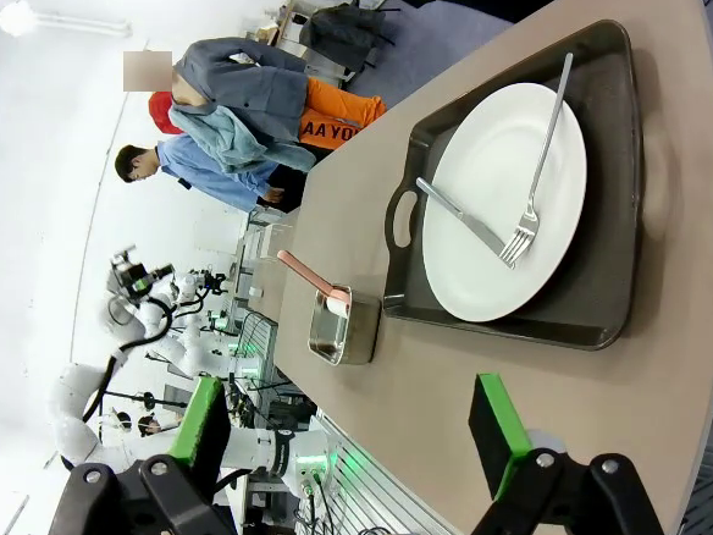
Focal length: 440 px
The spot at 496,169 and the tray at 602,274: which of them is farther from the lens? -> spot at 496,169
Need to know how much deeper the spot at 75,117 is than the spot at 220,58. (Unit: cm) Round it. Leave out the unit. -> 209
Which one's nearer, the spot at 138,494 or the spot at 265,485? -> spot at 138,494
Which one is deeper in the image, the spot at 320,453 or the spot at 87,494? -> spot at 320,453
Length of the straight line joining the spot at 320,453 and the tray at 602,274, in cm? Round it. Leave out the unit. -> 96
